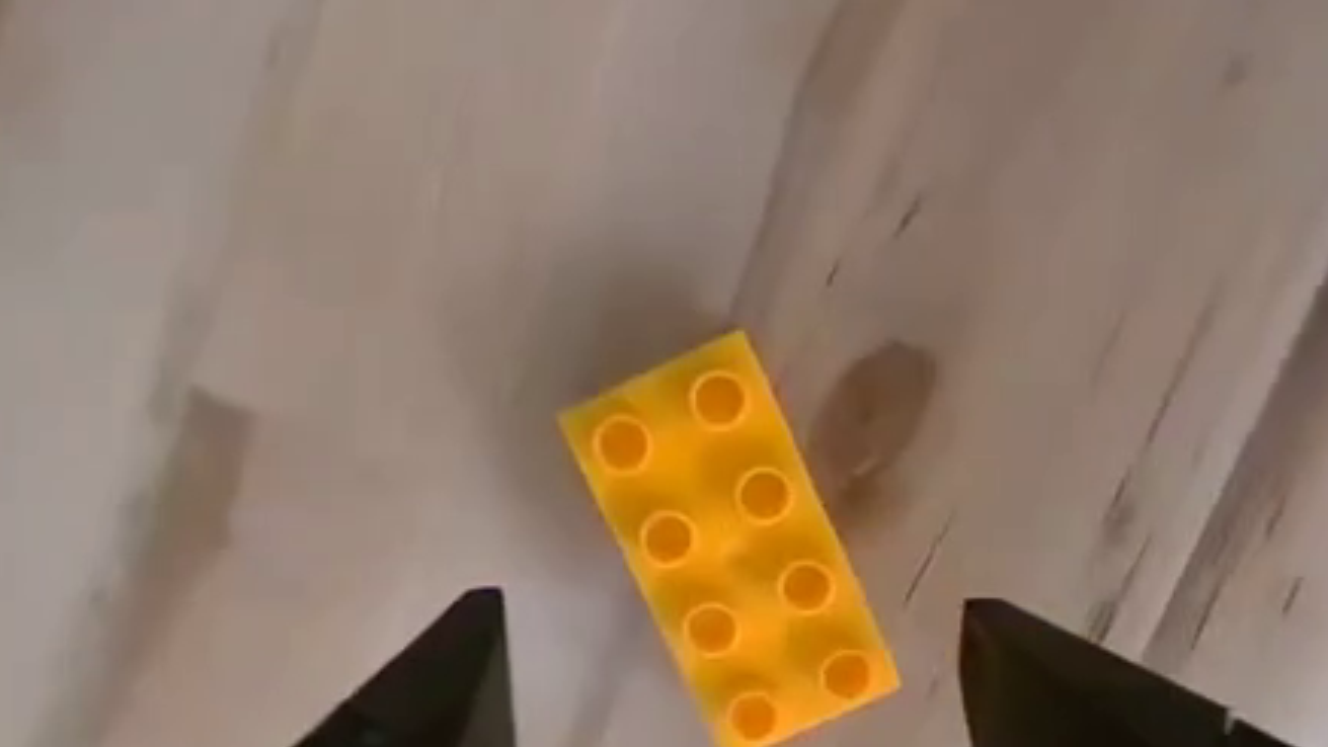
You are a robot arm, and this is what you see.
What distance is the yellow block from the camera at?
A) 15.5 centimetres
B) 48.6 centimetres
C) 27.4 centimetres
D) 86.1 centimetres
Answer: A
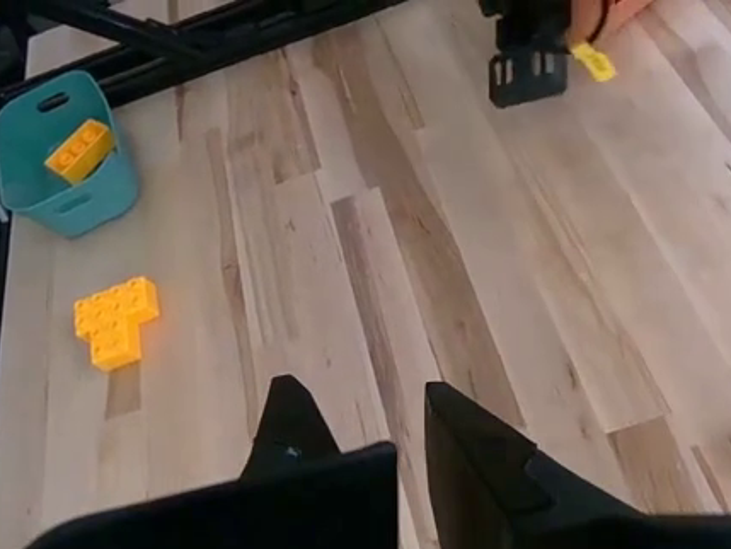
What distance is the yellow block from the camera at?
A) 44.0 centimetres
B) 91.3 centimetres
Answer: A
